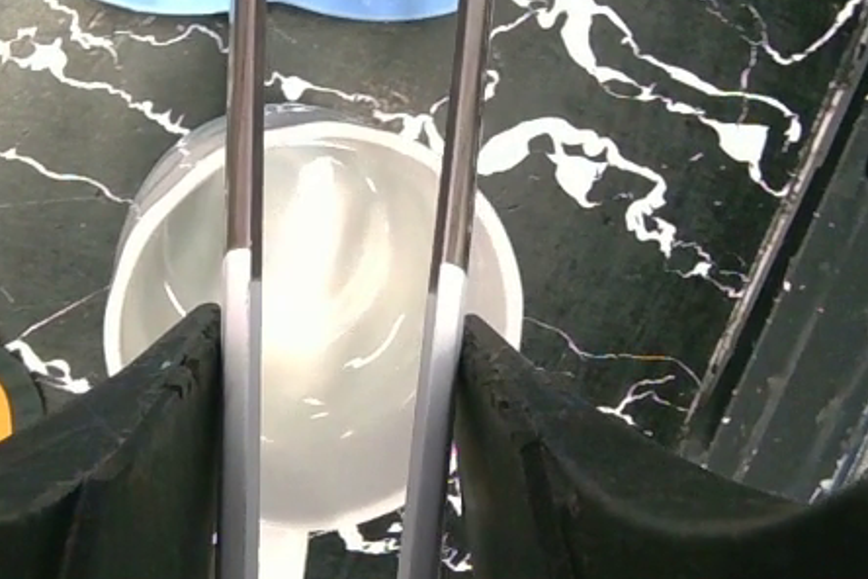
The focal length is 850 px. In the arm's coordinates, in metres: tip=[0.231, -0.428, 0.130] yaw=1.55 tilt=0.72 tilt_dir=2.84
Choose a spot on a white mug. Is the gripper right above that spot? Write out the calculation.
White mug: pixel (364, 300)
Spot straight below the gripper: (277, 243)
Gap right in the image ≈ 0.020 m
Gap up in the image ≈ -0.013 m
Image right, in the arm's axes = (cos(yaw), sin(yaw)) = (cos(1.55), sin(1.55)) = (0.021, 1.000)
Image up, in the arm's axes = (-sin(yaw), cos(yaw)) = (-1.000, 0.021)
Move = gap right × image right + gap up × image up = 0.020 × (0.021, 1.000) + (-0.013) × (-1.000, 0.021) = (0.013, 0.020) m
Target = tip + move = (0.231, -0.428) + (0.013, 0.020) = (0.244, -0.408) m
Distance to move = √(0.013² + 0.020²) = 0.024 m
Lined up (within 0.02 m)? 0.024 ≥ 0.02, so no
